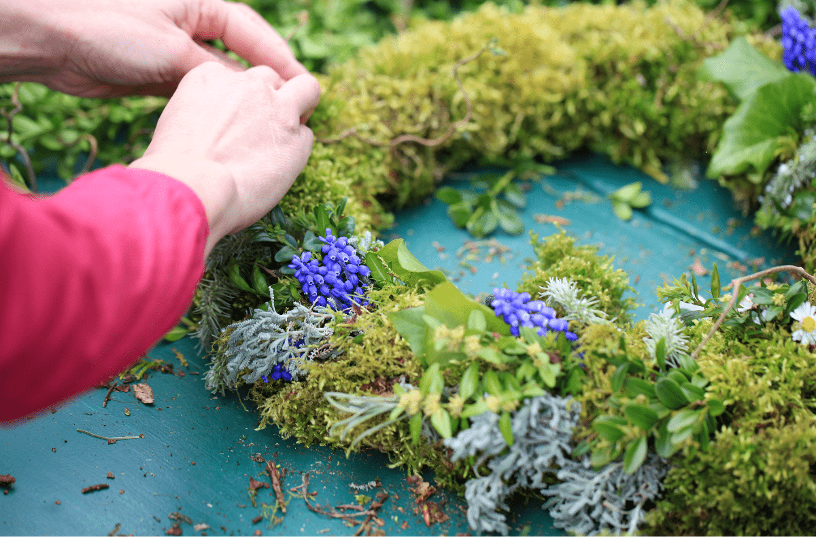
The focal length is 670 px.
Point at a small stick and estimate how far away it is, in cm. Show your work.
Pixel: (106, 438)
Endpoints: (77, 430), (140, 437)
Span in the image = sqrt((140 - 77)**2 + (437 - 430)**2) = 63 px
True span ~ 3.4 cm
Distance = focal length * true span / span in the image = 670 * 3.4 / 63 = 36.2 cm
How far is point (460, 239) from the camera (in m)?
0.517
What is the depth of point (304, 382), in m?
0.361
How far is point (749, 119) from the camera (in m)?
0.477
